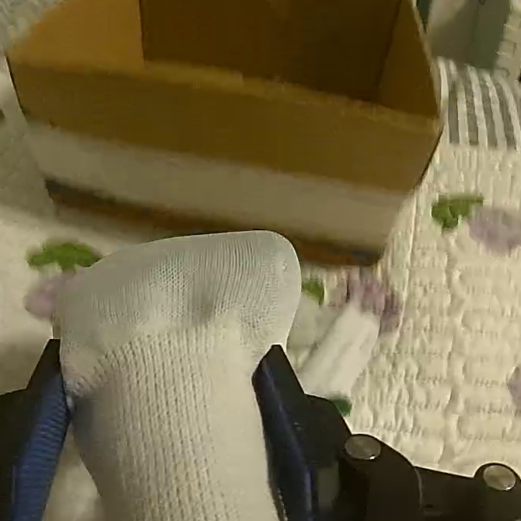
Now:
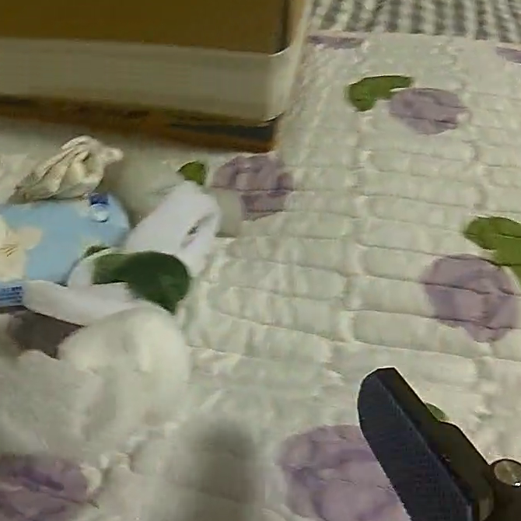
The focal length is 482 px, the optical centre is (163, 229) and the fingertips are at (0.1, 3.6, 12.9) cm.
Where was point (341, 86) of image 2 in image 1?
[426, 204]
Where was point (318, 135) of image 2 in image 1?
[415, 255]
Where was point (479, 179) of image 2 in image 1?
out of view
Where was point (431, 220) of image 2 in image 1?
[511, 333]
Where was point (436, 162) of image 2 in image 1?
[511, 280]
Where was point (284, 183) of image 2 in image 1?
[394, 302]
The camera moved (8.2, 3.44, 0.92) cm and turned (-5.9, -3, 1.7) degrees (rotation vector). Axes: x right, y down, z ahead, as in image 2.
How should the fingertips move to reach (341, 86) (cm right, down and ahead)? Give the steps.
In image 1: (426, 204)
Lens distortion: too large to triangulate
Estimated depth ≈ 26.4 cm
Right of the camera ≈ 10.7 cm
Down from the camera ≈ -8.5 cm
From the fingertips = (right, down, depth) − fingertips = (10.7, -8.5, 26.4) − (0.1, 3.6, 12.9) = (10.6, -12.1, 13.5) cm
Would closing now pinch that exact spot? no
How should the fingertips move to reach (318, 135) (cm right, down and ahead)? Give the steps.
In image 1: (415, 255)
Lens distortion: too large to triangulate
Estimated depth ≈ 24.4 cm
Right of the camera ≈ 8.3 cm
Down from the camera ≈ -5.0 cm
From the fingertips = (right, down, depth) − fingertips = (8.3, -5.0, 24.4) − (0.1, 3.6, 12.9) = (8.2, -8.6, 11.5) cm
Would closing now pinch that exact spot? no
